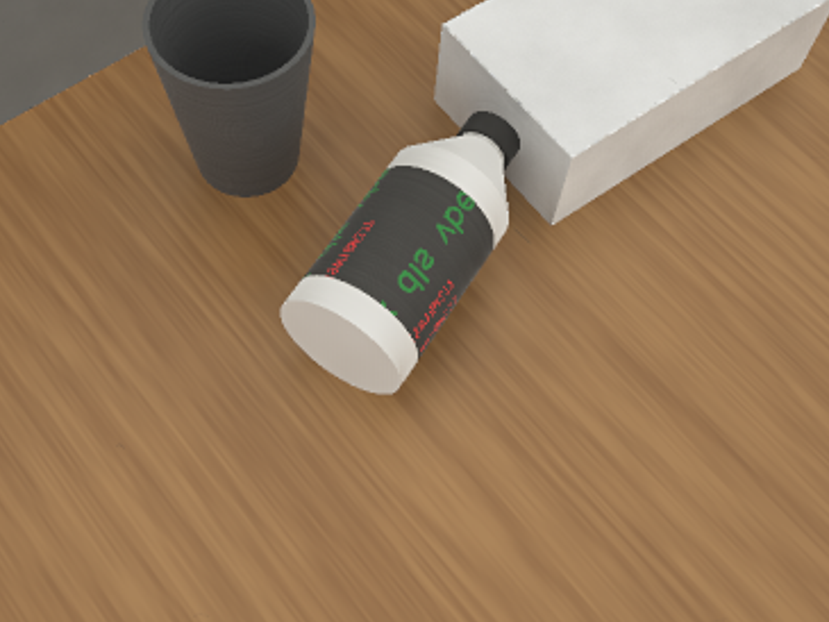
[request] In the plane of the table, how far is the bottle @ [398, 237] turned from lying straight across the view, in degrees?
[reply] 59 degrees
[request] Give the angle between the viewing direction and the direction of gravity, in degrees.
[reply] 29 degrees
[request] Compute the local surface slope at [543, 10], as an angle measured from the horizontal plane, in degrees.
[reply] 0 degrees
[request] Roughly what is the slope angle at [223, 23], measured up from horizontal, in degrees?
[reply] 83 degrees
